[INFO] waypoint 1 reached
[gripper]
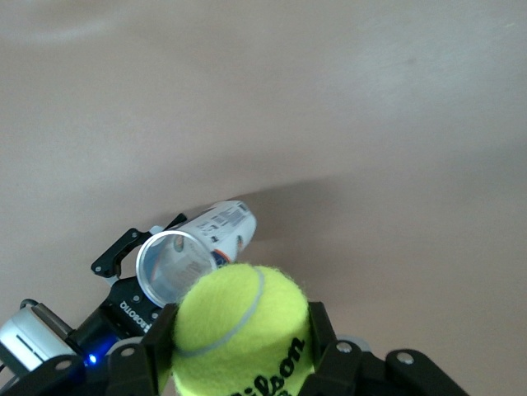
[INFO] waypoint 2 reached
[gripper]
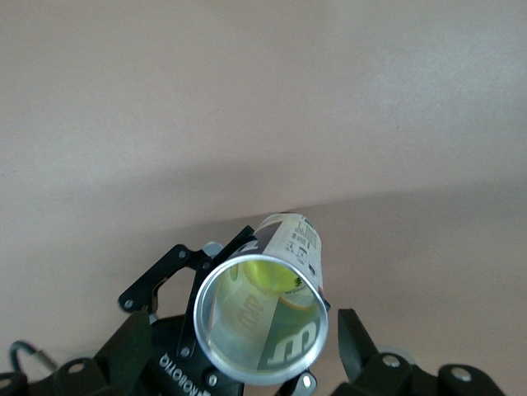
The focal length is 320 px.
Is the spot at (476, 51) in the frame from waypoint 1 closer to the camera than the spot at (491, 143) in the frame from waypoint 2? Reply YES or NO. NO
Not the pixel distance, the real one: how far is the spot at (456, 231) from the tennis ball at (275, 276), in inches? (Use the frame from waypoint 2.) 9.0in
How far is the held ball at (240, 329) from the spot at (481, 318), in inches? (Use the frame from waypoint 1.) 19.6in
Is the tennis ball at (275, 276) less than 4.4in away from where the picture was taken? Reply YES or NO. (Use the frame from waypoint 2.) NO
